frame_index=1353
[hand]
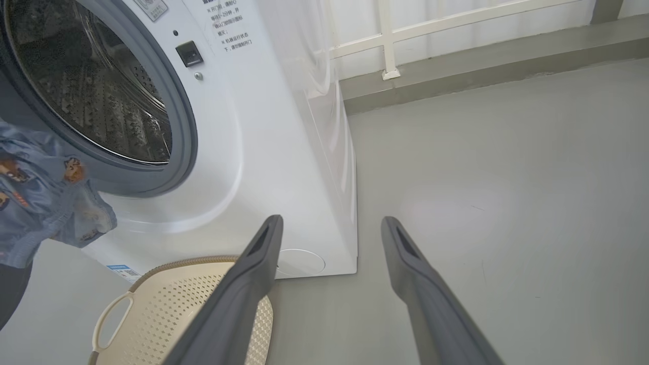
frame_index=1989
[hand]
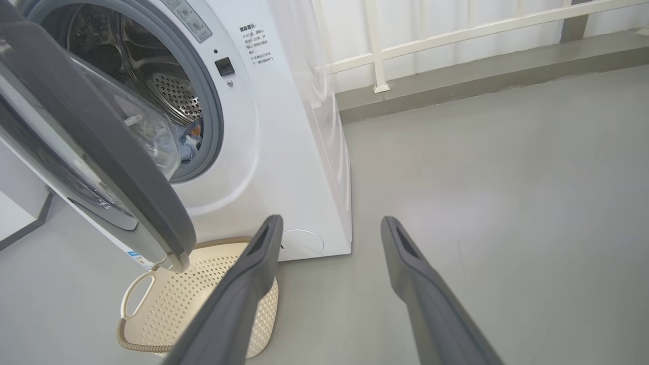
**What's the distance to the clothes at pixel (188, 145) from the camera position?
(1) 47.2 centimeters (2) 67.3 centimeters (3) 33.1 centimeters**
(1)

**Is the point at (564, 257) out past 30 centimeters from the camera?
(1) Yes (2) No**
(1)

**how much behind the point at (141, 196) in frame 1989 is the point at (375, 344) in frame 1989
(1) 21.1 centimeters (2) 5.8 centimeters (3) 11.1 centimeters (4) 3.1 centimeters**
(1)

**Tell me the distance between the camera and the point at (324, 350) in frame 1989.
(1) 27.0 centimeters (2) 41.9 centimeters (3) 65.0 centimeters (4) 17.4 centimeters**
(2)

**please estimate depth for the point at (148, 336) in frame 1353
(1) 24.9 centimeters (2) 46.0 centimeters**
(2)

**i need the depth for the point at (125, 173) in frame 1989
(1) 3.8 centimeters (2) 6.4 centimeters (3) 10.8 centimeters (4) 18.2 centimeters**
(4)

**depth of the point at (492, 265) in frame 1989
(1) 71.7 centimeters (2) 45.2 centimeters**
(2)

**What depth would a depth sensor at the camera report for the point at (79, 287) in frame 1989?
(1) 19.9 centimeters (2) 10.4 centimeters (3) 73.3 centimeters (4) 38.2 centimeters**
(3)

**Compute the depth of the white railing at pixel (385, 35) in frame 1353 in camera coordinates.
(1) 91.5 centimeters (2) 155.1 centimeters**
(1)

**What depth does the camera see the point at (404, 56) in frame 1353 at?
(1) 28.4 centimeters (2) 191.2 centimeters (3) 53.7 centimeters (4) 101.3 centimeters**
(4)

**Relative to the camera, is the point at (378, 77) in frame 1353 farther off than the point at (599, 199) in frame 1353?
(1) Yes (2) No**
(1)

